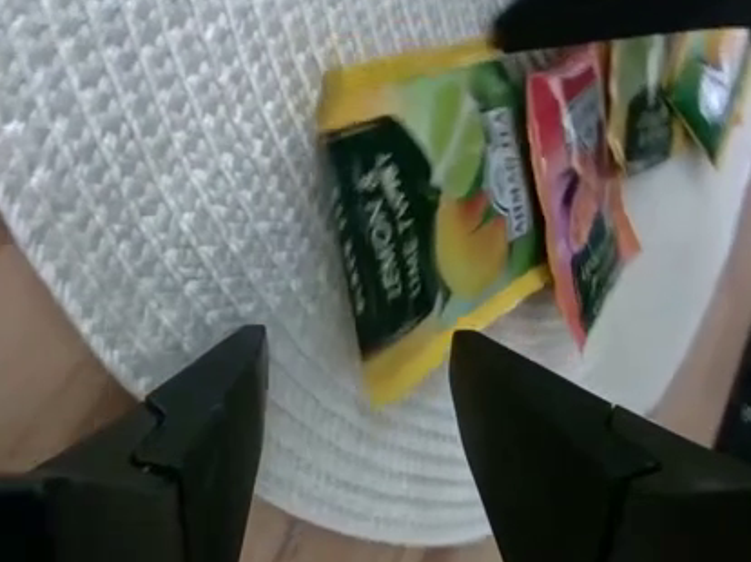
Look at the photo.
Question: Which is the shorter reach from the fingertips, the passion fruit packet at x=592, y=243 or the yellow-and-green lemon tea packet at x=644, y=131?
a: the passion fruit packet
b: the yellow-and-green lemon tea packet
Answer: a

